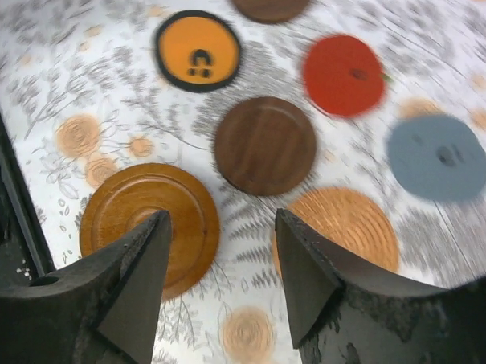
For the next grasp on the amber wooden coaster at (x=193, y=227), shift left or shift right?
left

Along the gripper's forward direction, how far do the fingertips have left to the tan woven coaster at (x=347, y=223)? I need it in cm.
6.6 centimeters

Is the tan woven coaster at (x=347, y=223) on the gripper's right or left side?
right

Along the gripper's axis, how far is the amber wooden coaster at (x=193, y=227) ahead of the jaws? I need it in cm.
6.2 centimeters

